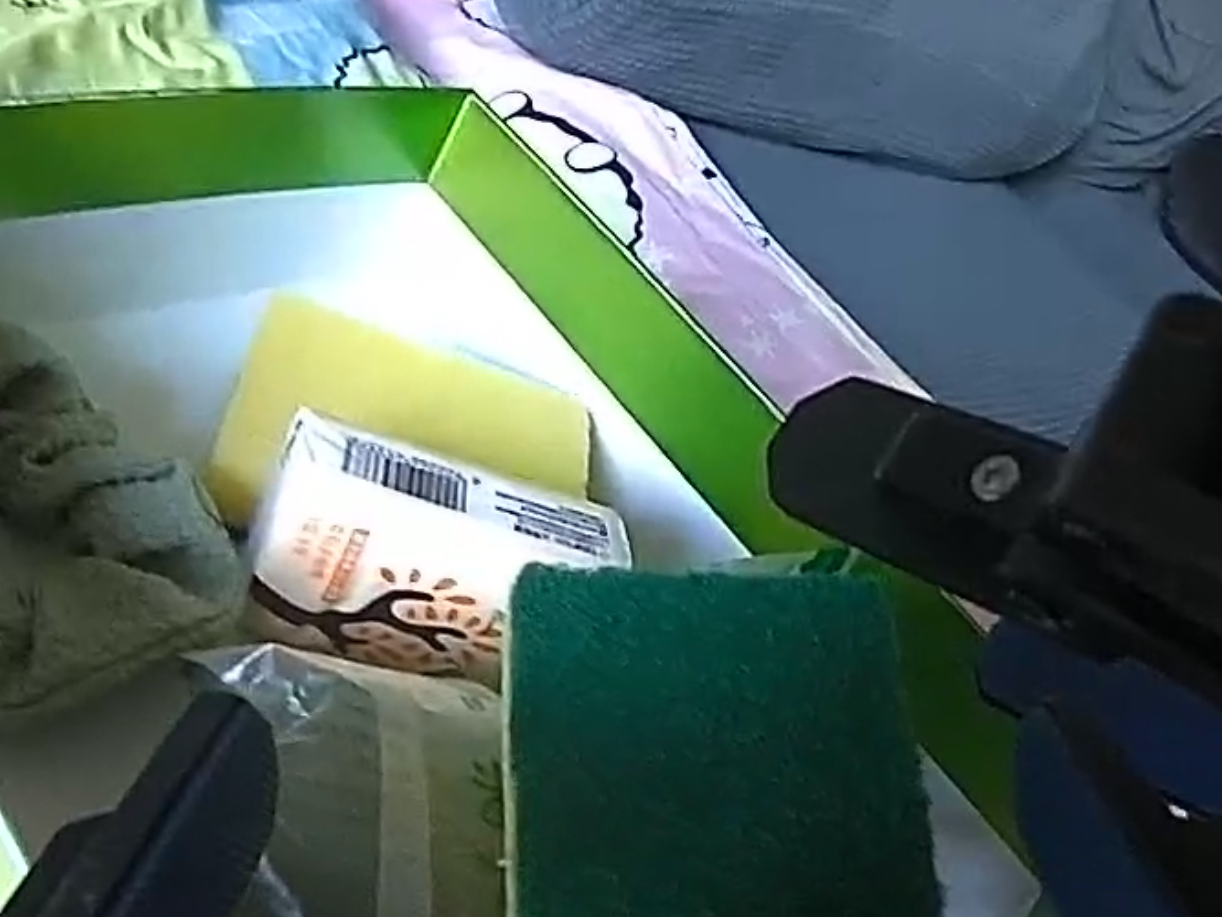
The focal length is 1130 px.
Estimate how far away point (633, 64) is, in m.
0.558
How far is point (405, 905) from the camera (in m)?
0.151
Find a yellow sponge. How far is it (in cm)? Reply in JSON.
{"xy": [500, 421], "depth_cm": 28.5}
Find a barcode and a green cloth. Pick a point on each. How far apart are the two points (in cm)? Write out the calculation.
Barcode: pixel (379, 463), depth ~ 21.7 cm
Green cloth: pixel (64, 562), depth ~ 19.8 cm
Offset across the image ~ 6.5 cm
Depth offset = 21.7 - 19.8 = 1.9 cm
Distance = sqrt(offset across the image**2 + depth offset**2) = sqrt(6.5**2 + 1.9**2) = 6.8 cm
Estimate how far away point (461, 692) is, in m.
0.196
